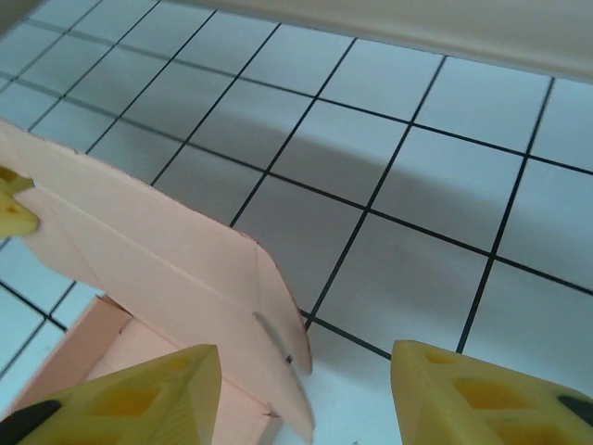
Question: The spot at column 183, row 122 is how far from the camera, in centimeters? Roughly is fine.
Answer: 39 cm

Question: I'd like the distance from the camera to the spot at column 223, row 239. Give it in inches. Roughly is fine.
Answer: 5 in

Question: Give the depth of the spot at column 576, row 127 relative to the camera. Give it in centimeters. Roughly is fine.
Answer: 31 cm

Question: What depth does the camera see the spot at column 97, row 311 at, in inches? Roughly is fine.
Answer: 10 in

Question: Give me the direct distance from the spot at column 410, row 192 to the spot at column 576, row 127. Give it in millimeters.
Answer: 154 mm

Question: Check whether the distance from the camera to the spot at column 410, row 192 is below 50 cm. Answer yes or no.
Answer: yes

